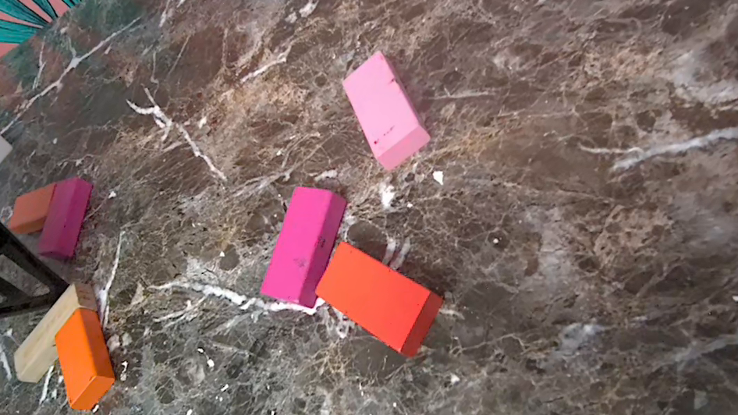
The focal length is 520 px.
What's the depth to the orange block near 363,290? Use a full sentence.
The picture puts the orange block near 363,290 at a depth of 25.5 centimetres.
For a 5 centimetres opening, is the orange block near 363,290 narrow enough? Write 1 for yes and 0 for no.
1
